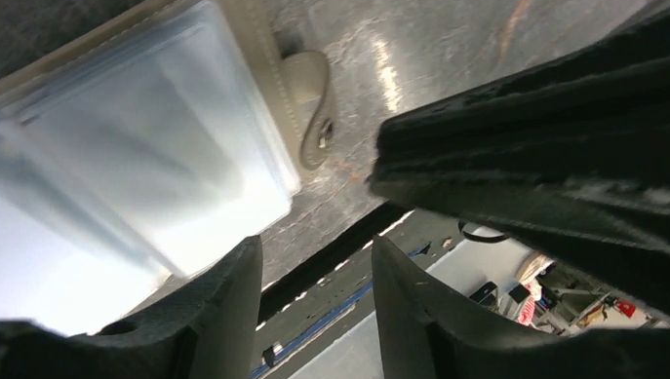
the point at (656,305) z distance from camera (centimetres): 8.4
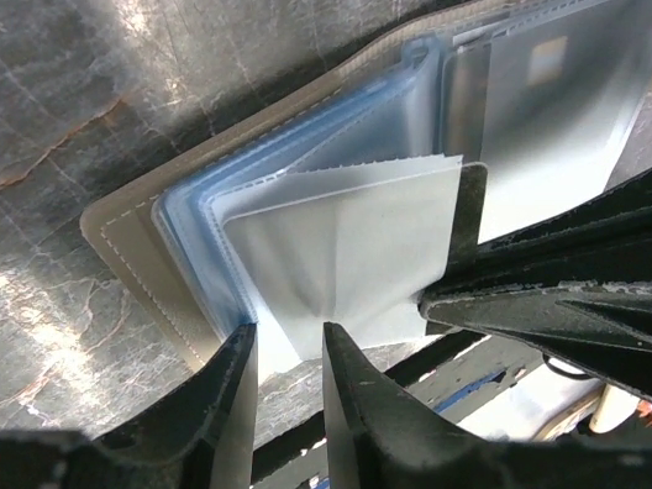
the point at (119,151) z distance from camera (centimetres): 9.8
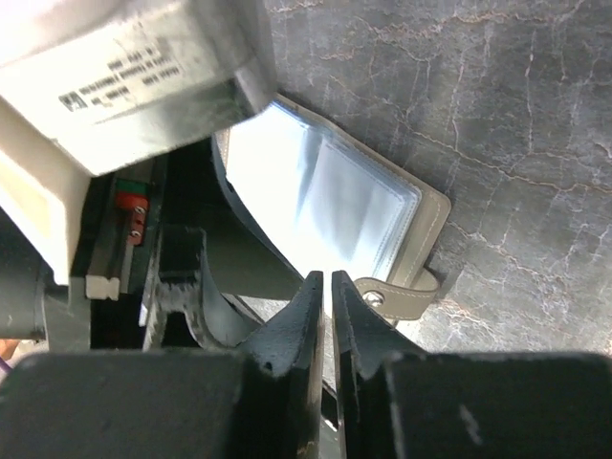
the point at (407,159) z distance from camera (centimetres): 19.2
